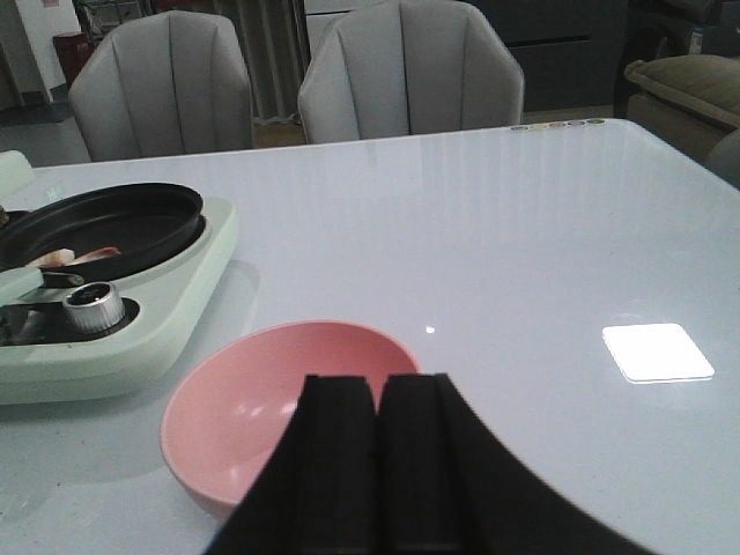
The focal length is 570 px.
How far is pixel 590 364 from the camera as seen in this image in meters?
0.385

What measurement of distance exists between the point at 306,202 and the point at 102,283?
1.113 ft

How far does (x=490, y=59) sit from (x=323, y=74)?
35.8 cm

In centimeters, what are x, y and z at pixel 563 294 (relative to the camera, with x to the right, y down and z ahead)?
(16.0, 2.4, 46.4)

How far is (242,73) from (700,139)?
1084mm

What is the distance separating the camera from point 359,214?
64.5 centimetres

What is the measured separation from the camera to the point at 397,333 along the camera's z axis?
438 mm

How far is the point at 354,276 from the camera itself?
52.1 cm

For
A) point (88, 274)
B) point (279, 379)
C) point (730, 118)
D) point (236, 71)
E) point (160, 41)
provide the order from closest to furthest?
1. point (279, 379)
2. point (88, 274)
3. point (730, 118)
4. point (236, 71)
5. point (160, 41)

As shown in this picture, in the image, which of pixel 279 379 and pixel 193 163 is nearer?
pixel 279 379

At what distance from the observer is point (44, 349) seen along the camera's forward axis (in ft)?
1.159

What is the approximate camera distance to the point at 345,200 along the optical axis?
0.687 metres

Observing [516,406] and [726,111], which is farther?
[726,111]

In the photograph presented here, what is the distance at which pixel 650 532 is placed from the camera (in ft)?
0.900

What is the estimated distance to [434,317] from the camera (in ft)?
1.481

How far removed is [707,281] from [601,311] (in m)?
0.097

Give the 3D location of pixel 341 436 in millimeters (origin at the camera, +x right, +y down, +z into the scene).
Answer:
(-4, 27, 90)

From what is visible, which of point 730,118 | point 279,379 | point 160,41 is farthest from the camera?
point 160,41

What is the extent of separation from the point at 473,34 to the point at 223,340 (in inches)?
40.12

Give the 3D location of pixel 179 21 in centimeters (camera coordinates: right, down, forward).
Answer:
(-50.1, -65.1, 153.9)

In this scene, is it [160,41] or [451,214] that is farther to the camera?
[160,41]

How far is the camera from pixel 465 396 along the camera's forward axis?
37.1 cm
